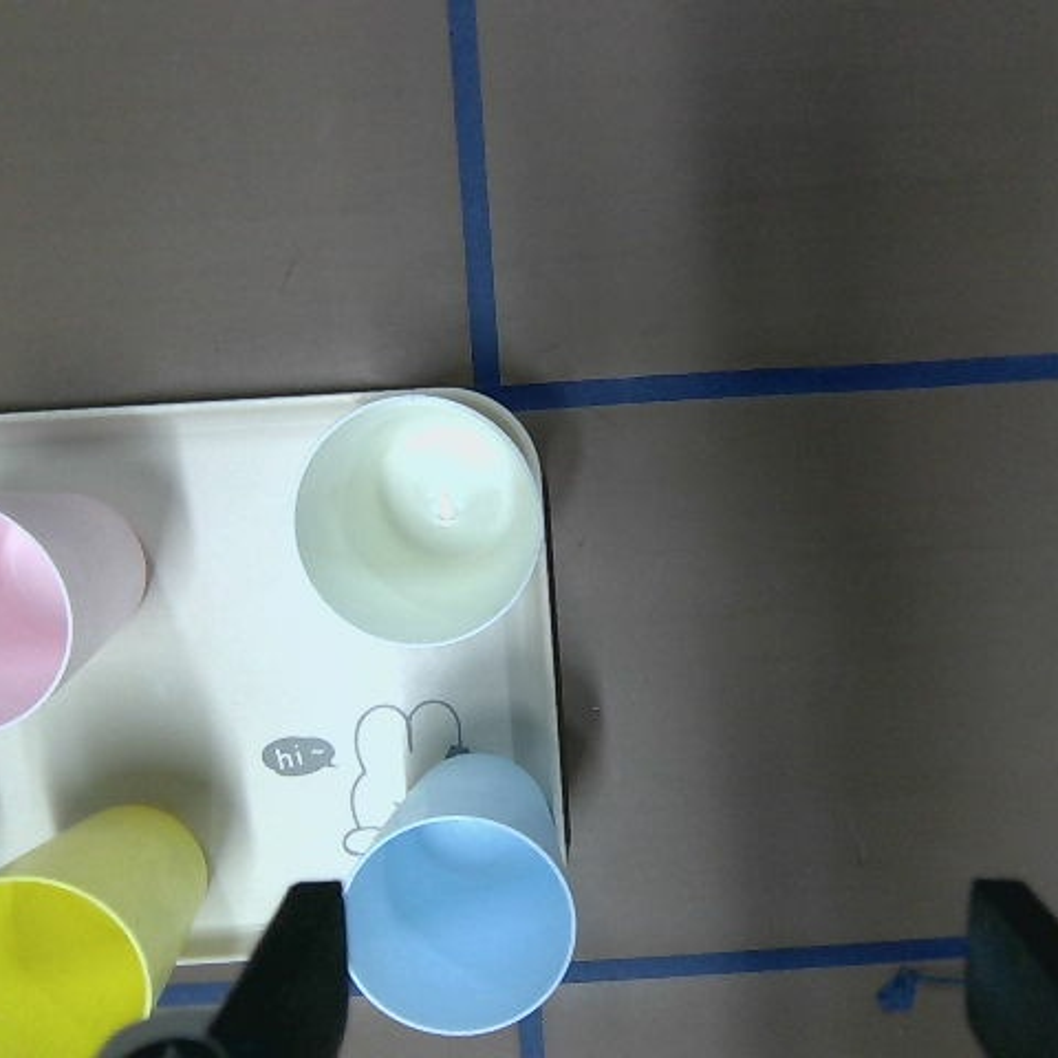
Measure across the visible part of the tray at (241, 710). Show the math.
Actual size ~ 22.5 cm
Edges: (198, 404), (230, 959)
Size in the image = sqrt((230 - 198)**2 + (959 - 404)**2) = 556 px
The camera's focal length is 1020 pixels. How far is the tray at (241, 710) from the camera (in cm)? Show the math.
Distance from the camera = focal length * actual size / size in the image = 1020 * 22.5 / 556 = 41.3 cm
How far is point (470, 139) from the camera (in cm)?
37.1
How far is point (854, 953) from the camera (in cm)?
42.8
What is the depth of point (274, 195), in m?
0.372
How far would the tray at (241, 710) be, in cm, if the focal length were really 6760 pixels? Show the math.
Distance from the camera = focal length * actual size / size in the image = 6760 * 22.5 / 556 = 273.6 cm
